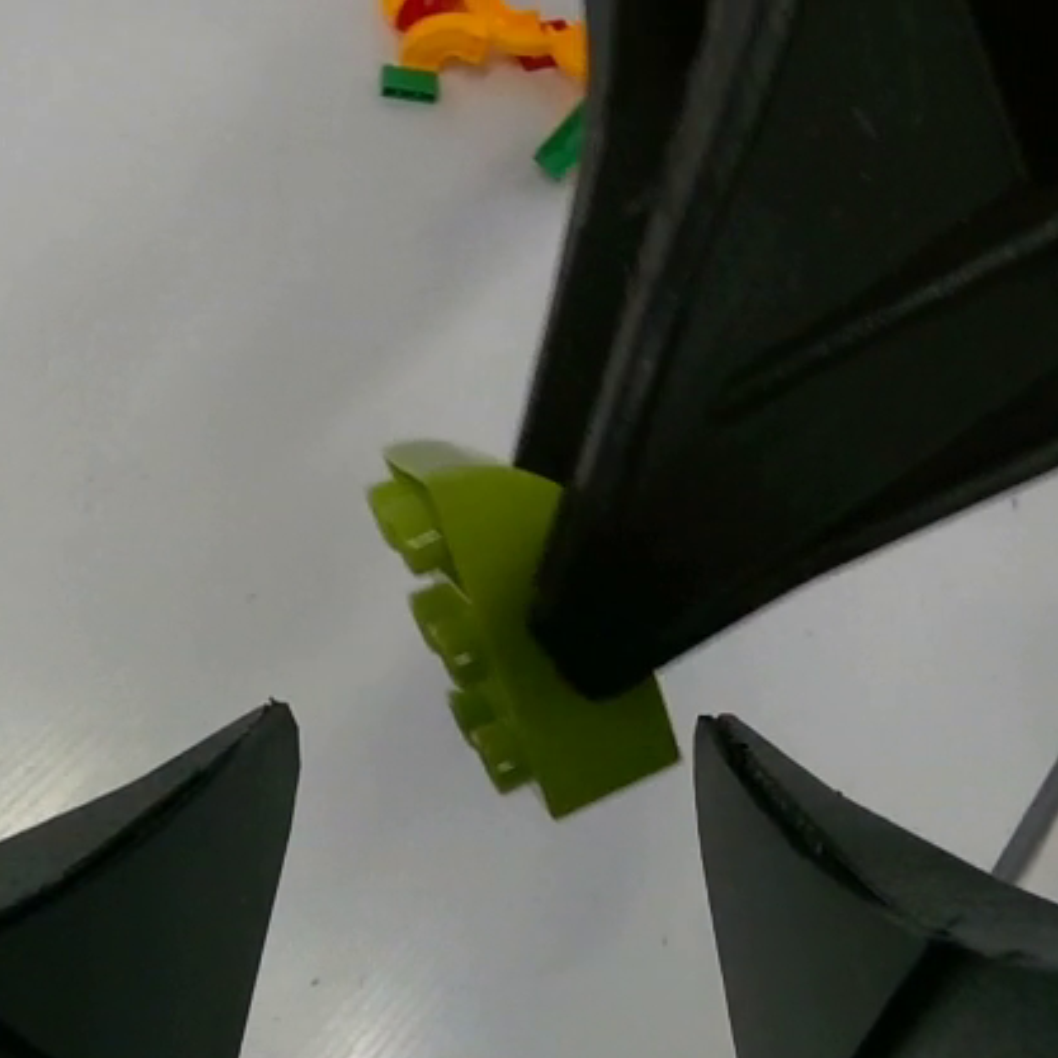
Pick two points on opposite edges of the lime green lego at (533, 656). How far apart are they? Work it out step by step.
Actual size ≈ 4.9 cm
Edge pixels: (426, 441), (603, 795)
Size in the image = sqrt((603 - 426)^2 + (795 - 441)^2) = 396 px
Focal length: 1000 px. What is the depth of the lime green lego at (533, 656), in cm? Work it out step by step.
Depth = focal length * actual size / size in the image = 1000 * 4.9 / 396 = 12.4 cm
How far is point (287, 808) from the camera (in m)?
0.145
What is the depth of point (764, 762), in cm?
12.0
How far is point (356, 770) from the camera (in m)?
0.369
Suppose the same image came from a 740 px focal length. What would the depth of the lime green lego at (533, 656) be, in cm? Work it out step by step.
Depth = focal length * actual size / size in the image = 740 * 4.9 / 396 = 9.2 cm
